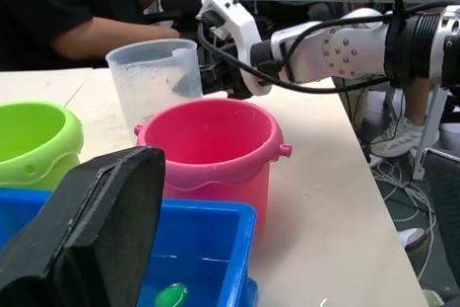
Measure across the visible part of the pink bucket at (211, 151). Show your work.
Actual size ≈ 11.1 cm
Edge pixels: (137, 128), (269, 169)
Size in the image = √((269 - 137)² + (169 - 128)²) = 138 px
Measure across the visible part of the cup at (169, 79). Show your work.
Actual size ≈ 9.1 cm
Edge pixels: (118, 95), (198, 71)
Size in the image = √((198 - 118)² + (95 - 71)²) = 84 px
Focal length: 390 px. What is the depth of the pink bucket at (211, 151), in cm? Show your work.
Depth = focal length × actual size / size in the image = 390 × 11.1 / 138 = 31.4 cm
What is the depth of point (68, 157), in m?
0.306
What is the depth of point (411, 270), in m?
0.302
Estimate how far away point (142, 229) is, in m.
0.080
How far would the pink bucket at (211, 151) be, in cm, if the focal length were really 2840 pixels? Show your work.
Depth = focal length × actual size / size in the image = 2840 × 11.1 / 138 = 228.4 cm
